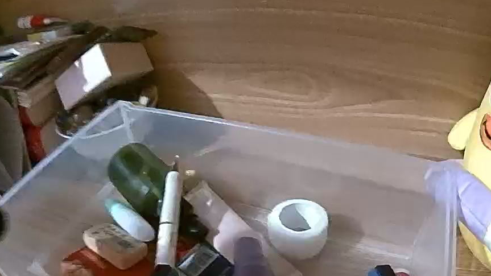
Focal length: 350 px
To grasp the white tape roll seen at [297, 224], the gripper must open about 39 millimetres.
